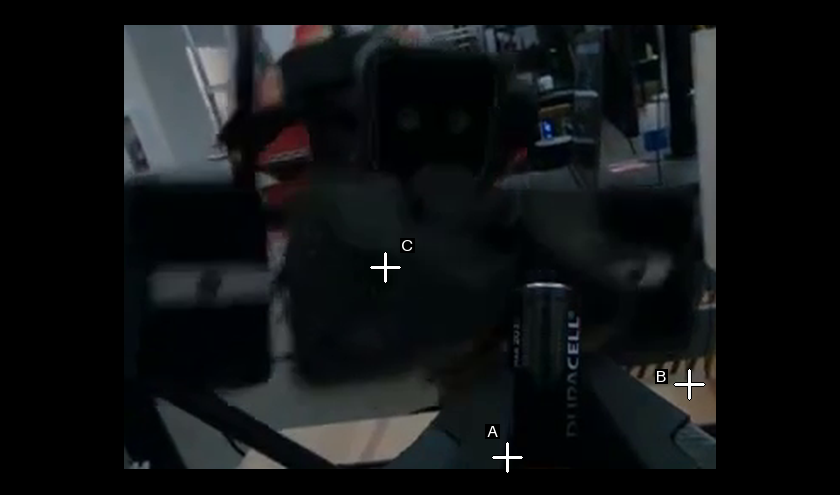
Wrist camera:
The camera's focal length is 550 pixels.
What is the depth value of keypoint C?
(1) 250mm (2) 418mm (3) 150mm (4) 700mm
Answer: (3) 150mm
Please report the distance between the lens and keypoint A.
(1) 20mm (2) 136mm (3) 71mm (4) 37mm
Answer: (3) 71mm
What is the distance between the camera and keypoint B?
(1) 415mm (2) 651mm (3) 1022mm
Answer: (2) 651mm
